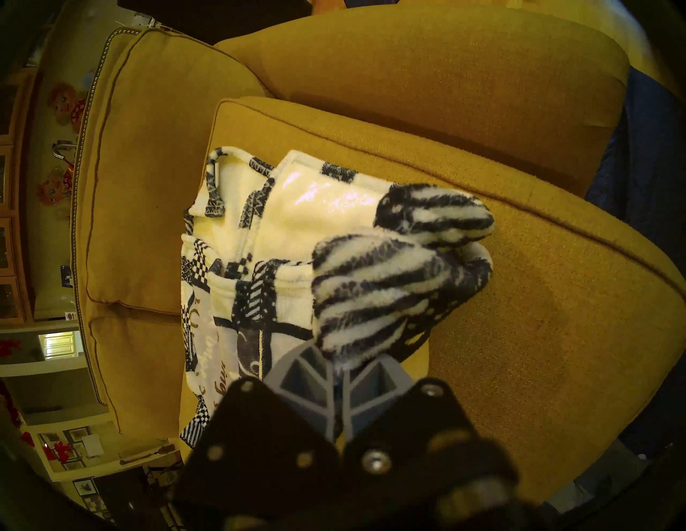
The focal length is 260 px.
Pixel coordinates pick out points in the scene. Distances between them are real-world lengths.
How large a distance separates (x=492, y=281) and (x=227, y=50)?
2.331 ft

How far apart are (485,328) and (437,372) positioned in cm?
5.7

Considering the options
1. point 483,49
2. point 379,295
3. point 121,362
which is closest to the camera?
point 379,295

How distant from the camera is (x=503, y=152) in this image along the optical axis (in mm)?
250

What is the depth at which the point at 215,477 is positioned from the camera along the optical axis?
1.86 inches

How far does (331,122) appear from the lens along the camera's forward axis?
1.026ft

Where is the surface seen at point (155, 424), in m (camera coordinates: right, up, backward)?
(-0.639, -0.563, -0.781)

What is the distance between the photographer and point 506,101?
216mm

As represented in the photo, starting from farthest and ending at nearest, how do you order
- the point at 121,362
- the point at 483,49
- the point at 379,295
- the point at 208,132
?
the point at 121,362
the point at 208,132
the point at 483,49
the point at 379,295

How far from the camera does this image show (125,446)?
2.640 meters

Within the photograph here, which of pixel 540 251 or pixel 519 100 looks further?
pixel 519 100

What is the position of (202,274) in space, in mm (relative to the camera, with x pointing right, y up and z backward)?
(-217, -18, -406)

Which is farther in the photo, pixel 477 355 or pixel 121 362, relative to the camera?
pixel 121 362

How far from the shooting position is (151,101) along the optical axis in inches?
16.15

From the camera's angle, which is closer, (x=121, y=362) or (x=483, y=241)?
(x=483, y=241)

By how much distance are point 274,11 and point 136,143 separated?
130.2cm

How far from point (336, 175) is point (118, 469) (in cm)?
435.0

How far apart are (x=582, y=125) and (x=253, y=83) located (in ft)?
1.813

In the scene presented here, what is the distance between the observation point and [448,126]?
0.904ft

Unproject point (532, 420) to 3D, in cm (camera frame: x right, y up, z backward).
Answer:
(15.2, -12.3, -17.2)

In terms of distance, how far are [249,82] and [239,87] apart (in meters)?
0.026

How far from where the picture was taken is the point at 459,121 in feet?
0.861

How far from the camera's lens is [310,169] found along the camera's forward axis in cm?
29.3
